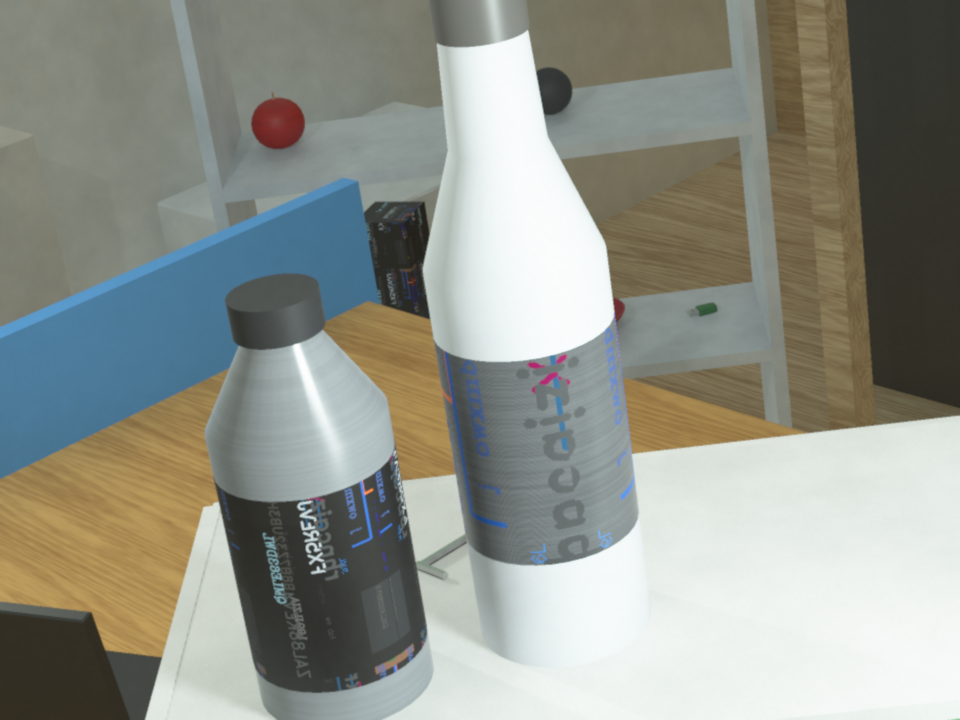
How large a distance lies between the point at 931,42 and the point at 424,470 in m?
1.933

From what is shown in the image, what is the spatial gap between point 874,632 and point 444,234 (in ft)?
0.650

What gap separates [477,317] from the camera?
68.3 cm

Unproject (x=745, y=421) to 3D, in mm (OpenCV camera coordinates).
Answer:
(195, 45, 1593)

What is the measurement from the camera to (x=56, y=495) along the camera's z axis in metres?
1.641

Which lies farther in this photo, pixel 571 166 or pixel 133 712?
pixel 571 166

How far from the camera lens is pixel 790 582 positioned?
2.499 ft

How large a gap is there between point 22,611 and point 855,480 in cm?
42.0

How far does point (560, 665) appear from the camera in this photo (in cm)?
73.3

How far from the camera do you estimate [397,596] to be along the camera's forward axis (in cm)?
71.0

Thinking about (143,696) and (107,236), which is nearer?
(143,696)

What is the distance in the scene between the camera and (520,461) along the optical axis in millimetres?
701

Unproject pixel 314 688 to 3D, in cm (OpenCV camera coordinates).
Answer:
(-5.4, 10.8, 71.1)

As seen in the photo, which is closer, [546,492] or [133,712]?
[546,492]

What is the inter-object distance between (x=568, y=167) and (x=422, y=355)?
8.781 feet

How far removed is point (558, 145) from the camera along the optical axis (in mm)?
2405

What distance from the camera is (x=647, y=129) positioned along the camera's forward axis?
241.2 cm
